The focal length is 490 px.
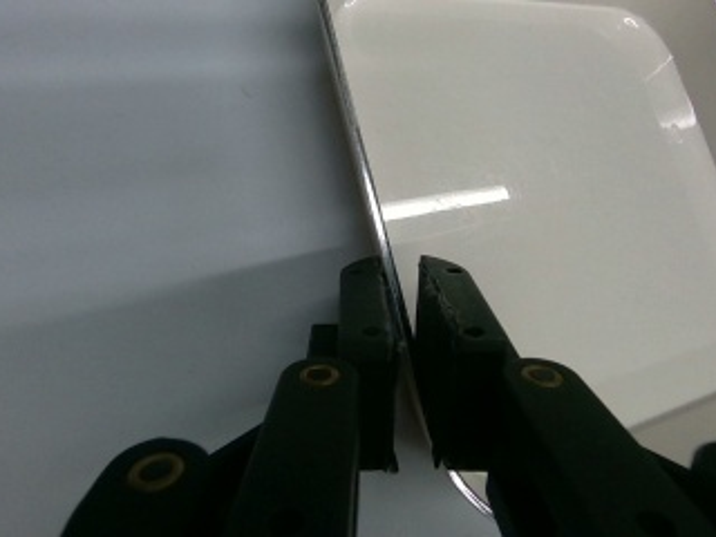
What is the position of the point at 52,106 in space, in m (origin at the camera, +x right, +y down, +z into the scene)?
(-0.066, -0.035, 0.105)

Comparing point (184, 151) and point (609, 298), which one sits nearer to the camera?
point (184, 151)

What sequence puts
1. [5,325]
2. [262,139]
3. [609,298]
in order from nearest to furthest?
[5,325]
[262,139]
[609,298]

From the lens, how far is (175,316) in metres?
0.10

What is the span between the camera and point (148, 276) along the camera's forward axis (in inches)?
4.06

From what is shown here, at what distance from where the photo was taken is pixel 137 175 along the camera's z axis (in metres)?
0.11

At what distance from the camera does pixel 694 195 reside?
170mm

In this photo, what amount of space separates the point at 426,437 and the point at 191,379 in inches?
2.00

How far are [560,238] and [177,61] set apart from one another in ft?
0.38

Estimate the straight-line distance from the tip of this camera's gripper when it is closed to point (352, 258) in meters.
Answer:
0.02

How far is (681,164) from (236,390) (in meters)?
0.17

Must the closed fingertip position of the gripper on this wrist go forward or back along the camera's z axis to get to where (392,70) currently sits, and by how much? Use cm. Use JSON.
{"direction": "forward", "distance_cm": 2.5}

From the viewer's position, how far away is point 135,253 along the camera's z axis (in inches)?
4.07

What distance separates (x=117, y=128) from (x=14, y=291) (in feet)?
0.13

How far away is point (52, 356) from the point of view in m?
0.09

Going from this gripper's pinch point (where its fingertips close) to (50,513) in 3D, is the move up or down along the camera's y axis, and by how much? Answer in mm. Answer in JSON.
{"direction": "down", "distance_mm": 37}

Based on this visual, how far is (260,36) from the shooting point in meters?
0.13

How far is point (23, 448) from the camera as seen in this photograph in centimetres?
8.9

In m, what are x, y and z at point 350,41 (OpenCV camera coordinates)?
(-0.002, -0.064, 0.136)

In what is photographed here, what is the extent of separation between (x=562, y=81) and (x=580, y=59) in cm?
1.4

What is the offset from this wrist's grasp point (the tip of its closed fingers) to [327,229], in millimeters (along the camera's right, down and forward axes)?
(-17, -17, 6)

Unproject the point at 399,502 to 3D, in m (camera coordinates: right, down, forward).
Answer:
(0.009, 0.053, 0.110)

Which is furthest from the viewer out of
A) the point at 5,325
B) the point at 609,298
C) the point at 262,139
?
the point at 609,298

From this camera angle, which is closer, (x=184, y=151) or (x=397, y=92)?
(x=184, y=151)

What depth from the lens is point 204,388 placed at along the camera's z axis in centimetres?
10.2

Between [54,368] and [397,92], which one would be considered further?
[397,92]
